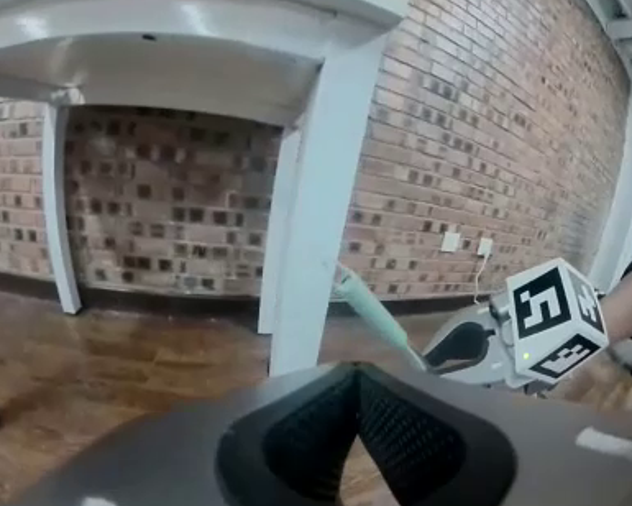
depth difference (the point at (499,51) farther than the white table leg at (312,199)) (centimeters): 50
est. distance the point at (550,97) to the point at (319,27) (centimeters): 161
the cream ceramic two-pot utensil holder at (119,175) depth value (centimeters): No cream ceramic two-pot utensil holder visible.
